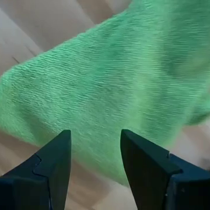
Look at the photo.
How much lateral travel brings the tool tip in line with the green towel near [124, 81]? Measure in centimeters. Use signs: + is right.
+2.2
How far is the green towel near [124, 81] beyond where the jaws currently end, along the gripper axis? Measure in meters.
0.044
